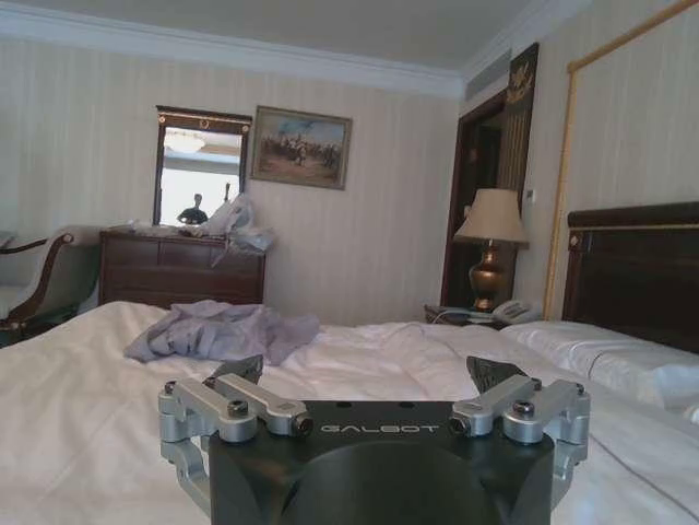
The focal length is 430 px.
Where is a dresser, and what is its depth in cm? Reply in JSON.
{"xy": [161, 272], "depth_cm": 304.0}
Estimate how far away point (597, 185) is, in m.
2.015
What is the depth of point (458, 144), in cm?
371.1
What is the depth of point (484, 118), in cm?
342.4
